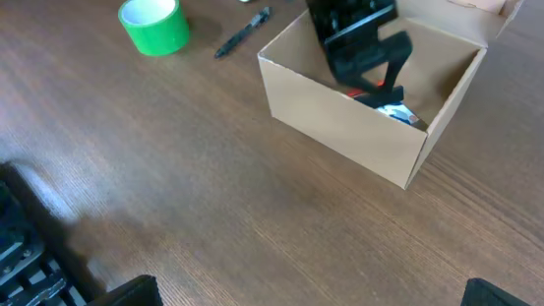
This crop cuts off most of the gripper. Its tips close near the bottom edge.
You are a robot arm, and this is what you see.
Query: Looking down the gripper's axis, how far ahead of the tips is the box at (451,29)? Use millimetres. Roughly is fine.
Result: About 304 millimetres
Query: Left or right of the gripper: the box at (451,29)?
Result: Right
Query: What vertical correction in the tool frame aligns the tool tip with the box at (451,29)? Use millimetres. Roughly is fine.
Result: Up: 72 millimetres
